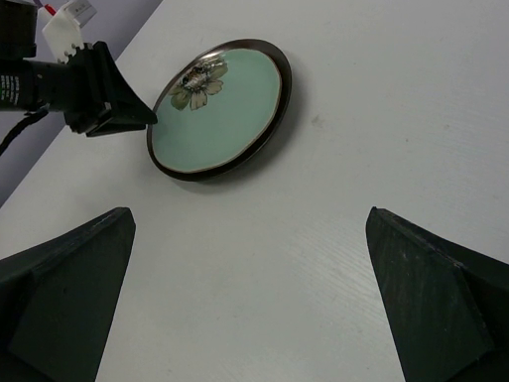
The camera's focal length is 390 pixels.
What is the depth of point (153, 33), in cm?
74.5
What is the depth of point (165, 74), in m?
0.658
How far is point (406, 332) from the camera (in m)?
0.110
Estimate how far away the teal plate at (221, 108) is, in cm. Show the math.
Real size ≈ 21.9 cm
Opposite edges: (160, 169), (279, 51)
Size in pixels = √((279 − 160)² + (169 − 51)²) = 168 px
Depth = focal length × real size / size in pixels = 390 × 21.9 / 168 = 50.8 cm
